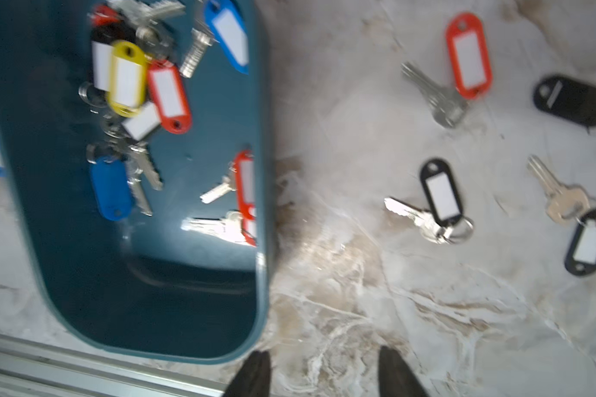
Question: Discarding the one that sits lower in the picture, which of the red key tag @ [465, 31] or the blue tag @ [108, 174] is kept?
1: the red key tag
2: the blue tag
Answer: 1: the red key tag

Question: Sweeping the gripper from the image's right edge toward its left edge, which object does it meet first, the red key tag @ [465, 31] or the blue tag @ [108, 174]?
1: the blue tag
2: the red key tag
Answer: 2: the red key tag

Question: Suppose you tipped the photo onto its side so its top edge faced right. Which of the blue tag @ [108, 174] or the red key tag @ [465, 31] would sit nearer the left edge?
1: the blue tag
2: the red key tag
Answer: 1: the blue tag

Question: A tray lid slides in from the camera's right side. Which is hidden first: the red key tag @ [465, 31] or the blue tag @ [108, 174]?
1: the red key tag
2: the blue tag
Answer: 1: the red key tag

